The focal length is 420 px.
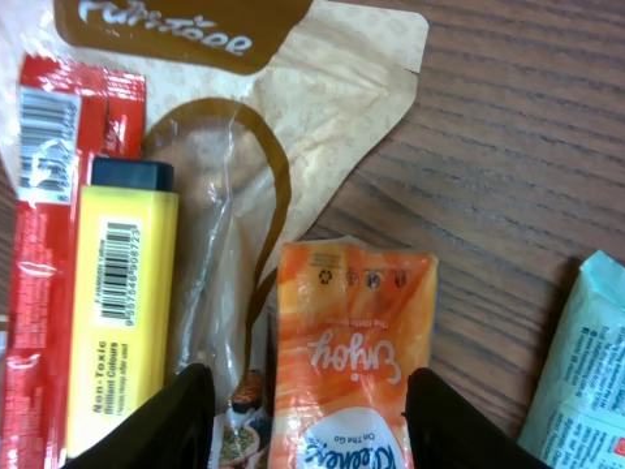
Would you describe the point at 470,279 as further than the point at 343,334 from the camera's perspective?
Yes

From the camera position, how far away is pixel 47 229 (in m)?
0.121

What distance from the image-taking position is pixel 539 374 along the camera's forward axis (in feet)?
0.469

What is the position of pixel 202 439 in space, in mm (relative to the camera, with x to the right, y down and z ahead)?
(-23, 43, 88)

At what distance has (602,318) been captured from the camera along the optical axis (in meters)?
0.119

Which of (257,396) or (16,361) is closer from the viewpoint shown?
(16,361)

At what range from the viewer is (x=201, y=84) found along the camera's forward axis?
119 millimetres

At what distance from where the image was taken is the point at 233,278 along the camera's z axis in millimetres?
136

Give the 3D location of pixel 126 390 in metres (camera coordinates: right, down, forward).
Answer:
(-0.050, 0.042, 0.113)

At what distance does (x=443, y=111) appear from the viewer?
15.0cm

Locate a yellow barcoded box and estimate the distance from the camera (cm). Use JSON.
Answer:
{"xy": [124, 300], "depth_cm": 11.2}

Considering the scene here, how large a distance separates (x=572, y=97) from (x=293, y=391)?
5.22 inches

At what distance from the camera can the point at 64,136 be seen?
0.397 feet

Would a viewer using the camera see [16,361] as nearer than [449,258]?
Yes

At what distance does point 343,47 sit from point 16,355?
0.136 m

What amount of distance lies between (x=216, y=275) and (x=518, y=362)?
0.106 m

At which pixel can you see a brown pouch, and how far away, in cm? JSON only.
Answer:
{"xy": [291, 78], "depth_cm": 12.0}

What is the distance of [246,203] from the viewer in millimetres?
132

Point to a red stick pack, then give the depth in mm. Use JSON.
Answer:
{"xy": [44, 235], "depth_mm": 121}

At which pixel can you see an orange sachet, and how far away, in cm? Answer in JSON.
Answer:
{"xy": [349, 340], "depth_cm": 11.3}

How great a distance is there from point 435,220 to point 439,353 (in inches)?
1.85
